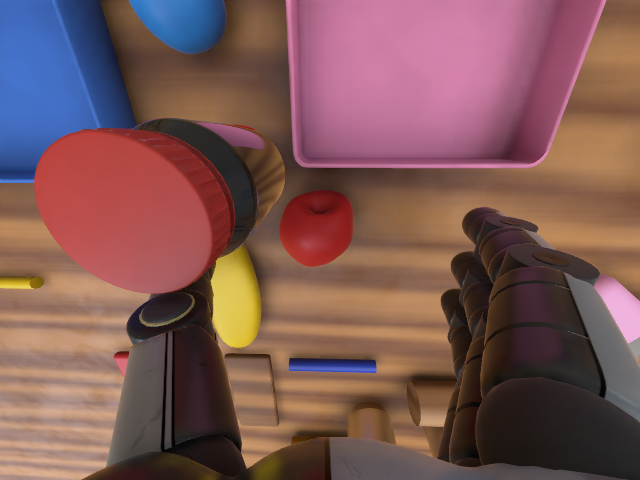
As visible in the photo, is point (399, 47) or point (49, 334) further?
point (49, 334)

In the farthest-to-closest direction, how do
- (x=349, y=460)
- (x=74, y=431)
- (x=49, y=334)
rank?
(x=74, y=431)
(x=49, y=334)
(x=349, y=460)

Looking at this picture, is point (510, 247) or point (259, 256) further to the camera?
point (259, 256)

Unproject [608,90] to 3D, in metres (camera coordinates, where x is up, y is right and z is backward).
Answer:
(0.102, 0.198, -0.158)

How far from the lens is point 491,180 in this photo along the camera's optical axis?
0.18m

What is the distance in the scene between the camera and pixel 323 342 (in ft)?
0.87

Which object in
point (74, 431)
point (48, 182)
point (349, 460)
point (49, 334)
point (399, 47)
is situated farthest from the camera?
point (74, 431)

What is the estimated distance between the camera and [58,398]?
324 millimetres

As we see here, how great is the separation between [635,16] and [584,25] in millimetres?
63

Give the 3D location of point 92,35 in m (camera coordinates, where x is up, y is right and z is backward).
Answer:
(0.123, -0.137, -0.139)

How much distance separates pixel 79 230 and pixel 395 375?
0.32 metres

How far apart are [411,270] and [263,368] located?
8.06 inches

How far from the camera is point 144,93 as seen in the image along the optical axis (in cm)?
16.7

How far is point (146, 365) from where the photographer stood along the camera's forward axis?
0.235 feet

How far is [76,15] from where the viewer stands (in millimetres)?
130

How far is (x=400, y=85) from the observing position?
0.16 m

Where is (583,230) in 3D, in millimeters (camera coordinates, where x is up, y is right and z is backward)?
(8, 228, -200)

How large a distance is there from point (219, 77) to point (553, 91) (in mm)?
213

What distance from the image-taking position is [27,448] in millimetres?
385

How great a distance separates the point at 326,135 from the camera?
6.76 inches

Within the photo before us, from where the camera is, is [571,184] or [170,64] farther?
[571,184]

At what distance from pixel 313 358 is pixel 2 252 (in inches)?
13.09

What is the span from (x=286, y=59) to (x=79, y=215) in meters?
0.15
